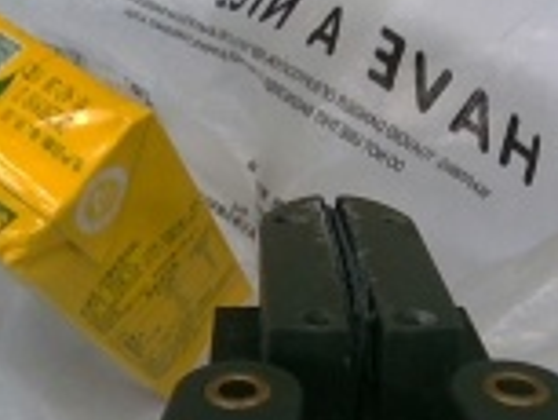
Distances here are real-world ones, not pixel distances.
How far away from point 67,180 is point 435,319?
8.8cm

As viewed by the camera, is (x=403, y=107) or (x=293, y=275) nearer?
(x=293, y=275)

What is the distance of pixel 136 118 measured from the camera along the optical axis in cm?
15.2

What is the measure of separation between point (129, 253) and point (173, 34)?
5.74 inches

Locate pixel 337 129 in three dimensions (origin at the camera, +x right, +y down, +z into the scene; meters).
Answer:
(0.018, -0.025, 0.250)

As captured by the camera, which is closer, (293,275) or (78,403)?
(293,275)

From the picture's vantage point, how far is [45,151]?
15.1 cm

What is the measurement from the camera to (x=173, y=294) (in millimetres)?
194

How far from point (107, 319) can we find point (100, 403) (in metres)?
0.073

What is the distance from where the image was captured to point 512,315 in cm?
22.2

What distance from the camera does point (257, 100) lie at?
26.9 cm

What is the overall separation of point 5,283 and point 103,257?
11.5 cm

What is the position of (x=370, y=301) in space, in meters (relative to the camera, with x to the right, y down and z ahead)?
(0.010, 0.010, 0.086)

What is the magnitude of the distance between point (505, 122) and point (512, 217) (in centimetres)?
2.8

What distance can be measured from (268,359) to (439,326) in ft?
0.059

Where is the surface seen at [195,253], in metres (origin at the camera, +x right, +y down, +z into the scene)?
(-0.020, 0.011, 0.193)

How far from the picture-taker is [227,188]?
0.861 ft

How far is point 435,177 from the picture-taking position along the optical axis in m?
0.233

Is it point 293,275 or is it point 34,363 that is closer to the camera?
point 293,275

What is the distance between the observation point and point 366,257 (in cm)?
9.5

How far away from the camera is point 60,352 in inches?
9.82
